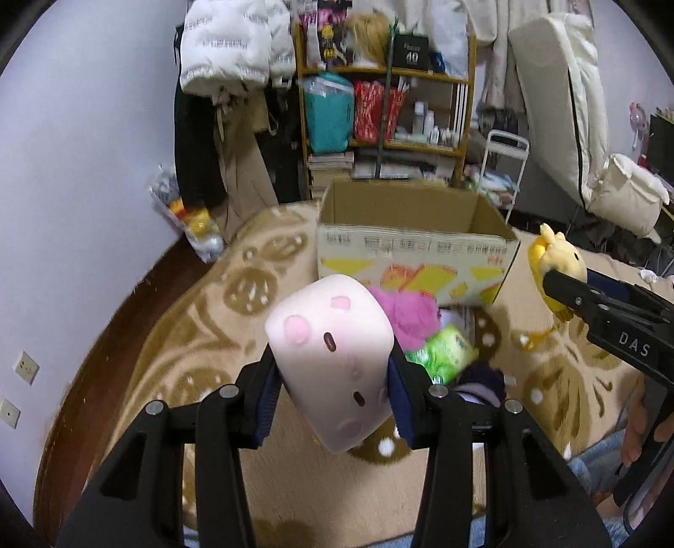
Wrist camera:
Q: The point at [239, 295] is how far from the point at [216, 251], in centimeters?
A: About 82.1 centimetres apart.
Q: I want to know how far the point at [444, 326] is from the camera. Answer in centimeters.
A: Looks like 29.2 centimetres.
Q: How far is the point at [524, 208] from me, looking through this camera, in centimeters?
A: It's about 122.4 centimetres away.
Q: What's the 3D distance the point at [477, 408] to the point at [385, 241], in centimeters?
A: I get 21.5 centimetres.
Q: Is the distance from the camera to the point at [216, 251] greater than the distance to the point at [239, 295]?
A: yes
